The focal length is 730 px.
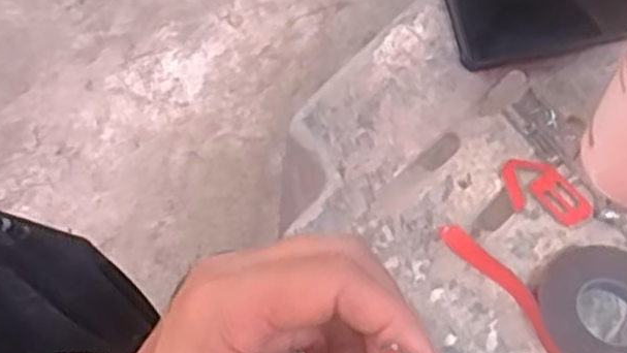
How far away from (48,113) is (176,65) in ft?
0.550

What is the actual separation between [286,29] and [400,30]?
0.499 meters

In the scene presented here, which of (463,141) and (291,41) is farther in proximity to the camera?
(291,41)

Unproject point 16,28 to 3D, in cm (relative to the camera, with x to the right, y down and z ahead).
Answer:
(-39.6, -19.8, 99.4)

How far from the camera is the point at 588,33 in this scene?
47.4 centimetres

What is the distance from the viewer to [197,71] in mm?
945

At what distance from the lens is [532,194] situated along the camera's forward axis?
45.2 centimetres

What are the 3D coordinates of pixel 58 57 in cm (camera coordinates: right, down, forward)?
(-33.0, -15.5, 96.5)

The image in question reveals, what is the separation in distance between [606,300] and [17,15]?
864 mm

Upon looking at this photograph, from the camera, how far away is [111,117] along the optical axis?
92.7 centimetres

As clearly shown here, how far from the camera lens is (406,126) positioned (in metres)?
0.459

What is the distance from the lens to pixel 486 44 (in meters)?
0.477

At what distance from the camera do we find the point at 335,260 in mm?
252

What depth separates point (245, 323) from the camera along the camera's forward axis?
24.2 cm

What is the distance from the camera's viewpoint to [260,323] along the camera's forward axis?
242 millimetres

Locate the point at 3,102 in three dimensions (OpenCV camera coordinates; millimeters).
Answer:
(-387, -93, 937)

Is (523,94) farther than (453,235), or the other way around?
(523,94)

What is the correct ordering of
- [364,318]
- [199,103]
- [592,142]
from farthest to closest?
1. [199,103]
2. [592,142]
3. [364,318]

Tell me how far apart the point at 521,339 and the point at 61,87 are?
72.6 centimetres

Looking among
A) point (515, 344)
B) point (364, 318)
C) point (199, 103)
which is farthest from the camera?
point (199, 103)

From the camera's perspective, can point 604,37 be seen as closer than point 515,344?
No

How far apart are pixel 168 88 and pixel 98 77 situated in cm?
9.1

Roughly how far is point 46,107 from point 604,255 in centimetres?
73.4
